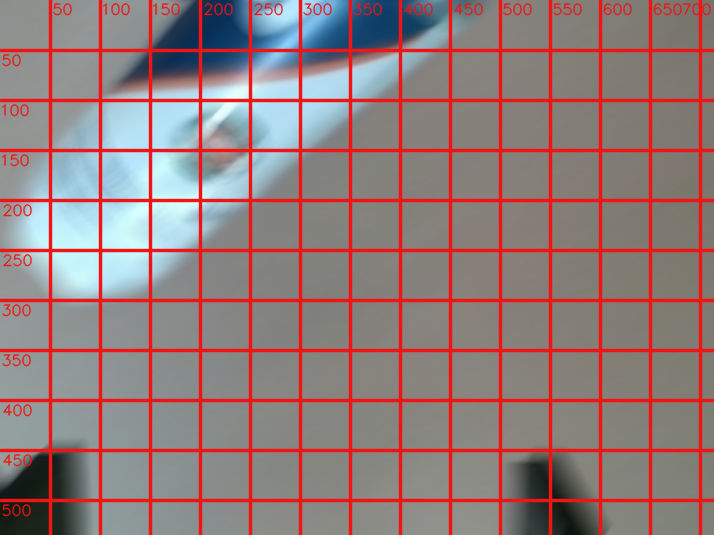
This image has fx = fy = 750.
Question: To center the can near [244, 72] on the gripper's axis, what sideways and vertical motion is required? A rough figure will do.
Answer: 24 millimetres left and 102 millimetres up, roughly.

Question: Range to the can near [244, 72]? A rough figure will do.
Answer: Depth: 249 millimetres.

